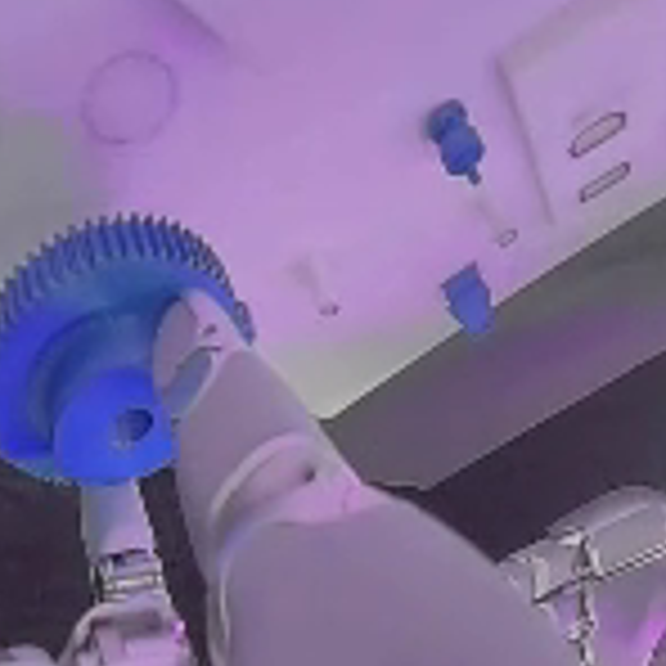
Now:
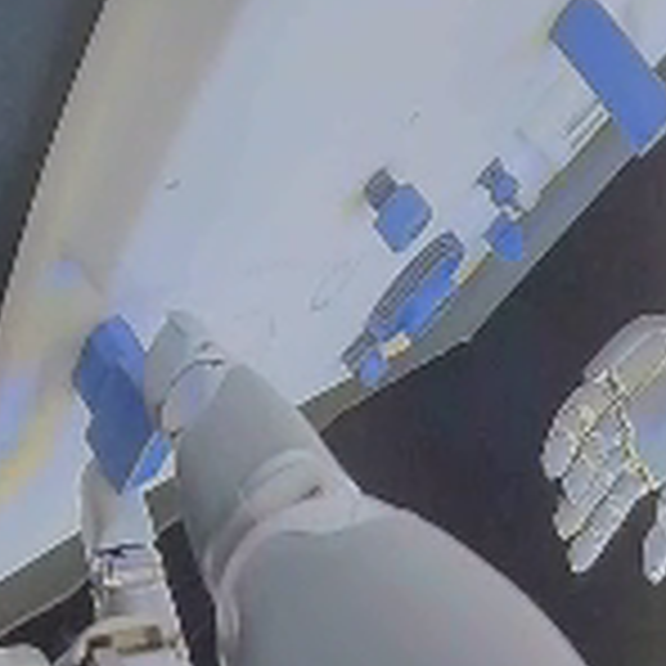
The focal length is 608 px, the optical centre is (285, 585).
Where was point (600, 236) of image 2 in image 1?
[592, 439]
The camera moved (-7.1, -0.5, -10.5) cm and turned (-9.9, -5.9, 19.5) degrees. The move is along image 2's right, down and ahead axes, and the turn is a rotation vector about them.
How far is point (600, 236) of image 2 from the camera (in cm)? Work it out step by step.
Same point in image 1: (592, 439)
Lens distortion: too large to triangulate
Depth by eye ~ 70.4 cm
